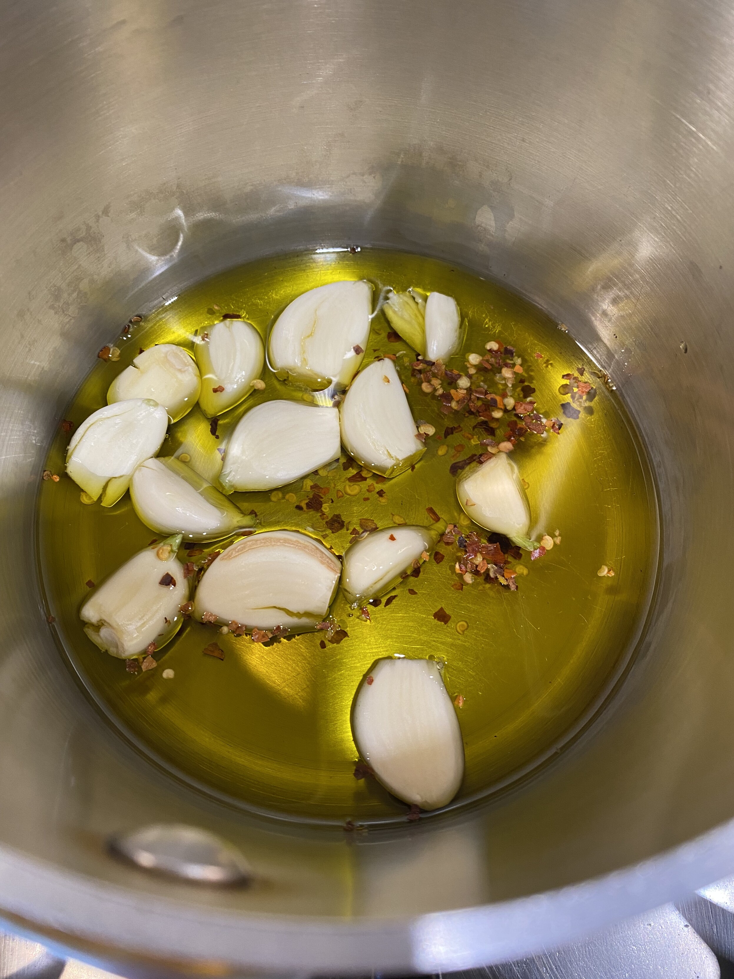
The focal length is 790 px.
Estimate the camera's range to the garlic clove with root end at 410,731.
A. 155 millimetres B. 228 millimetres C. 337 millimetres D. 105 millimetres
A
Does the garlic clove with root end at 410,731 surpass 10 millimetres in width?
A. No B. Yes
B
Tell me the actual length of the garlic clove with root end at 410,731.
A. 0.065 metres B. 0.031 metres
B
